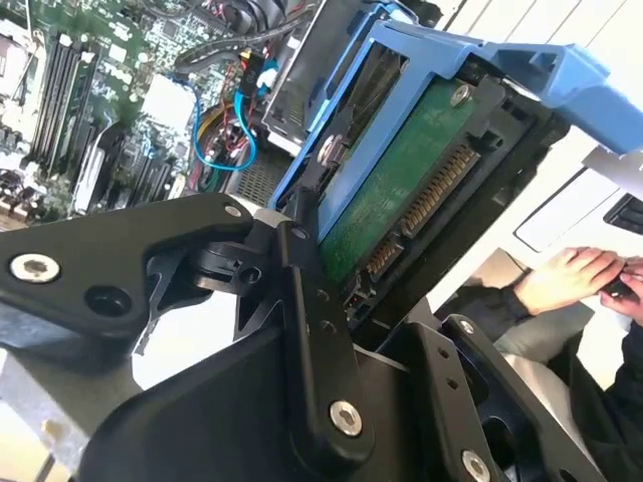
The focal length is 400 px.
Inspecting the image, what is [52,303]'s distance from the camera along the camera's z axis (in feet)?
0.201

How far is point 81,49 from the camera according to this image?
371 mm

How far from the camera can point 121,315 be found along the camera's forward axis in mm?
66

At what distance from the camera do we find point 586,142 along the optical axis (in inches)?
18.24

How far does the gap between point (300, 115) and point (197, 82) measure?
164 millimetres

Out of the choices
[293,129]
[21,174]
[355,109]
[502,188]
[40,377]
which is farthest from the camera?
[21,174]

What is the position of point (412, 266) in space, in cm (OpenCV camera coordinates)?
(2.4, 0.7, 10.3)

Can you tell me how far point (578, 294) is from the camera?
68.4cm

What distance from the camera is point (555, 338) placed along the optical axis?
1.110 meters

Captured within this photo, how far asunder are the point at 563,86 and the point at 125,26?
0.412 meters

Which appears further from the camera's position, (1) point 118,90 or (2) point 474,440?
(1) point 118,90

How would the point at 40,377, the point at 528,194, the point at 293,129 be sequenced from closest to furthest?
1. the point at 40,377
2. the point at 293,129
3. the point at 528,194

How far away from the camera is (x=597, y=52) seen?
41.3cm

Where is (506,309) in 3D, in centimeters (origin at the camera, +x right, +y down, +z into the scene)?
(34.5, 13.1, 73.3)

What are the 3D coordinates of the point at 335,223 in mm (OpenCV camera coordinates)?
(5, -5, 131)

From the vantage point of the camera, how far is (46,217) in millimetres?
464

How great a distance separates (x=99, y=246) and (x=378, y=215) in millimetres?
69

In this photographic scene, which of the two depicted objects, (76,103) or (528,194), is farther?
(528,194)

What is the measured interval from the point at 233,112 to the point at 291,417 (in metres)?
0.342

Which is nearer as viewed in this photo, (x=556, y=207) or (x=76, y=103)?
(x=76, y=103)

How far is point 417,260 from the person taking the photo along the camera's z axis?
10.2cm

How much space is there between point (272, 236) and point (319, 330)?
0.041m

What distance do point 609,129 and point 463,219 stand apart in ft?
0.108
